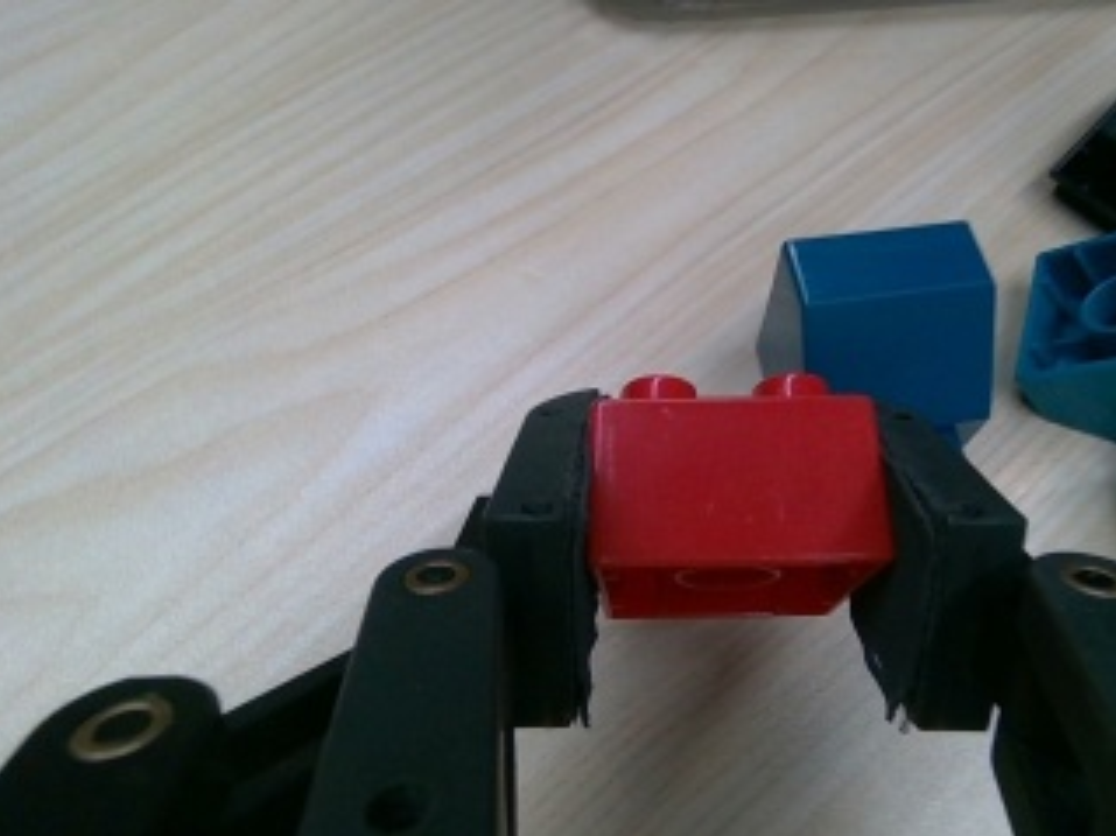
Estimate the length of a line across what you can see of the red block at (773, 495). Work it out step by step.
Actual size ≈ 3.2 cm
Edge pixels: (591, 500), (881, 493)
Size in pixels = √((881 - 591)² + (500 - 493)²) = 290 px
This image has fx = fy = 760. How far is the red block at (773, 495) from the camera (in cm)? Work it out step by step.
Distance from the camera = focal length · actual size / size in pixels = 760 · 3.2 / 290 = 8.4 cm
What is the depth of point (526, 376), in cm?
14.7
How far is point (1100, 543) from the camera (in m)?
0.133
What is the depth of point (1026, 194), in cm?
16.9
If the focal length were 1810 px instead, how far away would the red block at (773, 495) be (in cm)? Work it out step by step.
Distance from the camera = focal length · actual size / size in pixels = 1810 · 3.2 / 290 = 20.0 cm
